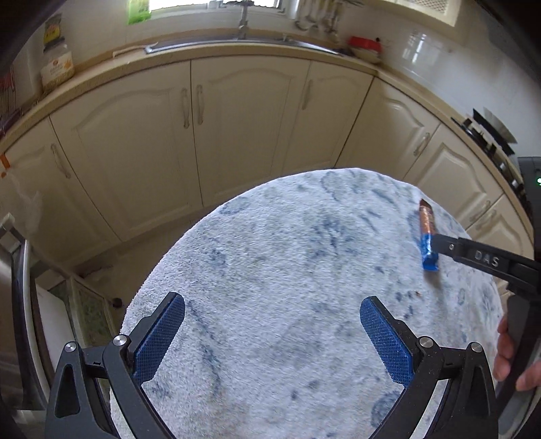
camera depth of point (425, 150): 27 in
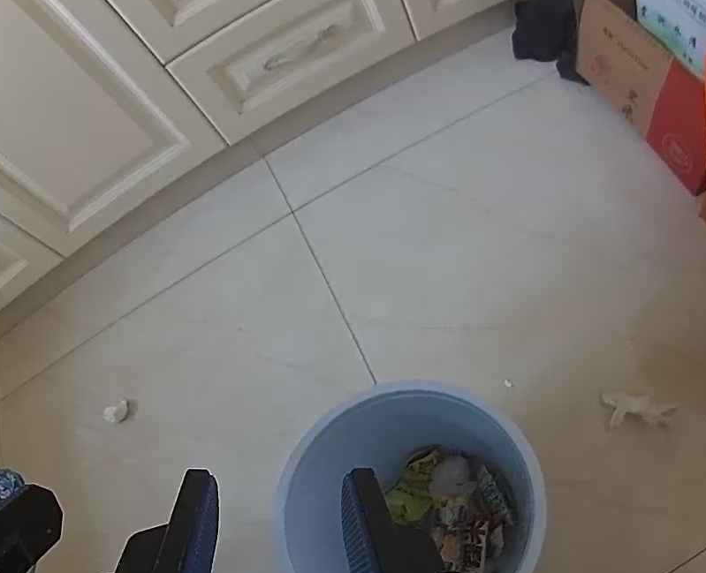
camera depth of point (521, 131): 34 in
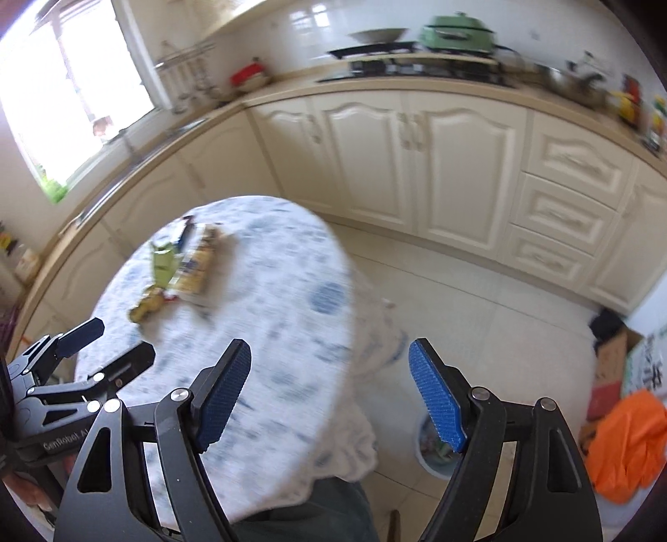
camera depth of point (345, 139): 36 in
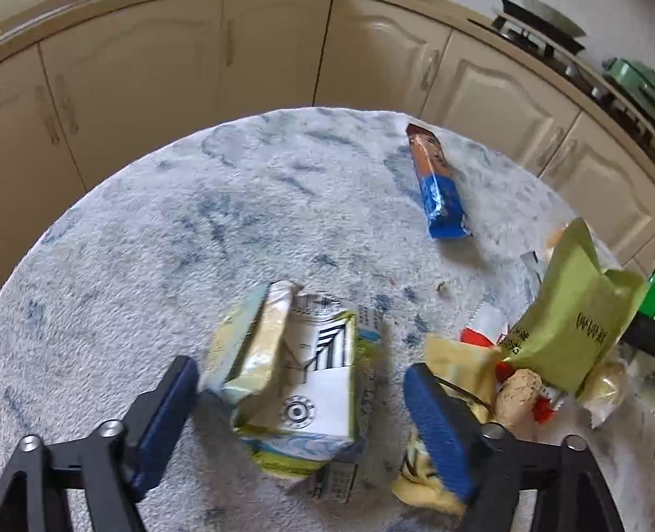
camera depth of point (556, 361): 5 in
